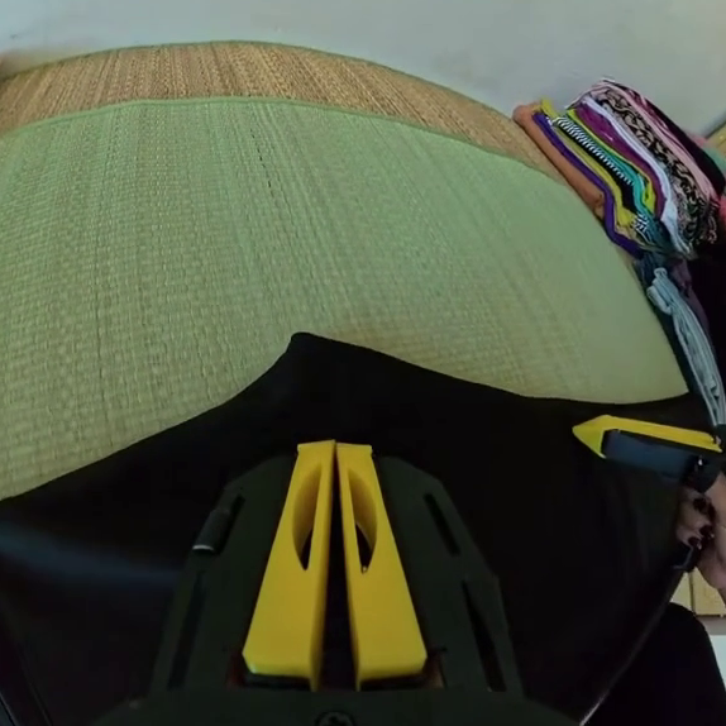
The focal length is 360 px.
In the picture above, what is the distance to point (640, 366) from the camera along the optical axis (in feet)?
1.493

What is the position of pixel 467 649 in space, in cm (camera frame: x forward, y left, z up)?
(5.2, -2.2, -5.4)

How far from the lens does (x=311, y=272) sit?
26.4 centimetres

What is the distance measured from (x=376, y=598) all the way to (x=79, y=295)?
244 mm

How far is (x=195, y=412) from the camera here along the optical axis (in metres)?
0.184

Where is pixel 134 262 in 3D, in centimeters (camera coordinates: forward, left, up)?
(21.3, 15.1, 7.7)

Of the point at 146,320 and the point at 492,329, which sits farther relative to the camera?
the point at 492,329

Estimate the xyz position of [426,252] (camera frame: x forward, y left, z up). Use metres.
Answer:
(0.330, -0.059, 0.104)

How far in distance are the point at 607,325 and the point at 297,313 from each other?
0.438 m

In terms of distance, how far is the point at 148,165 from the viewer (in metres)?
0.259

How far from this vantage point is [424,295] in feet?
0.986

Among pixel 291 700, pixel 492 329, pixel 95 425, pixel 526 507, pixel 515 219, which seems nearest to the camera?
pixel 291 700

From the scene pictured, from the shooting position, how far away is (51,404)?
0.152m

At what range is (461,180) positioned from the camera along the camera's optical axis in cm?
43.4

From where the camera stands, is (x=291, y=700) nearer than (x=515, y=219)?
Yes

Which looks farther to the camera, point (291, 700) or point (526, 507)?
point (526, 507)

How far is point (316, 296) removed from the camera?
0.838 feet

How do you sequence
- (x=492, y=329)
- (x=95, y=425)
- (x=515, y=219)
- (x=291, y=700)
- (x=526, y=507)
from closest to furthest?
(x=291, y=700) → (x=95, y=425) → (x=526, y=507) → (x=492, y=329) → (x=515, y=219)

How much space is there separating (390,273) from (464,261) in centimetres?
9.8

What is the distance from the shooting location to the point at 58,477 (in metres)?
0.130

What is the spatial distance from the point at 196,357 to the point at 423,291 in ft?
0.617

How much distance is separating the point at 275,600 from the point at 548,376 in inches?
13.25

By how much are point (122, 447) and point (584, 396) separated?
0.418 m
